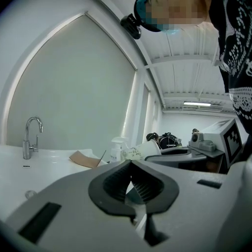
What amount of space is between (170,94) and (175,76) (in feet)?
2.972

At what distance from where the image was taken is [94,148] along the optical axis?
0.930 m

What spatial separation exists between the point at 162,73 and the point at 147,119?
163.4cm

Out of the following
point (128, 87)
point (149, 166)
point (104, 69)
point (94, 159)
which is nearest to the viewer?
point (149, 166)

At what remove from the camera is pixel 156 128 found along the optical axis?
296.9 centimetres

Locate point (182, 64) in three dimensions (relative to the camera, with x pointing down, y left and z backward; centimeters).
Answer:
(-171.8, -153.9, -133.9)

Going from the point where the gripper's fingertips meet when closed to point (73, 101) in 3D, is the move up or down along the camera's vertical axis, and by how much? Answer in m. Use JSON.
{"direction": "up", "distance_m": 0.296}

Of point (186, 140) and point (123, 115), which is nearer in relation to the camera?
point (123, 115)

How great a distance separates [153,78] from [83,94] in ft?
7.472

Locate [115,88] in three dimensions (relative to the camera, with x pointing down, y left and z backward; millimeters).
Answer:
(-634, 186, -1178)

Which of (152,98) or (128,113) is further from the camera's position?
(152,98)

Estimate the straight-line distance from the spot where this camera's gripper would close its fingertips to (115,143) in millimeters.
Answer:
265

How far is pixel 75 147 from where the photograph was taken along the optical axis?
707mm

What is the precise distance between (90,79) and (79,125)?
0.566 meters

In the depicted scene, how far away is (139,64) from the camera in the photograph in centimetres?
146.4

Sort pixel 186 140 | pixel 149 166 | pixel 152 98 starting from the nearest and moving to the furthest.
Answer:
pixel 149 166 → pixel 152 98 → pixel 186 140

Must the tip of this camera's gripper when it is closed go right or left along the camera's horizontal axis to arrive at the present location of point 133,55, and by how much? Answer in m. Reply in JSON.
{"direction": "right", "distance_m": 0.124}

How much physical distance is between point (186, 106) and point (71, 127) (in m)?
4.036

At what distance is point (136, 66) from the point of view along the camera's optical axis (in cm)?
152.4

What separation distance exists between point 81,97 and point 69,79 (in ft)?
0.750

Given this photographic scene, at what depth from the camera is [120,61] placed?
3.932 feet

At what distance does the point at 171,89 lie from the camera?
2.561 meters

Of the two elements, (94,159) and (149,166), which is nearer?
(149,166)

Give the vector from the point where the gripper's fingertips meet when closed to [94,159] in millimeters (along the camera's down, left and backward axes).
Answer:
(208, 259, -411)

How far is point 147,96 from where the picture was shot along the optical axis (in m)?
2.287

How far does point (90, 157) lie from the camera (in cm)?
54.2

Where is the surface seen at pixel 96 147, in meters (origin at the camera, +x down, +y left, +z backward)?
(0.292, 0.399, -0.959)
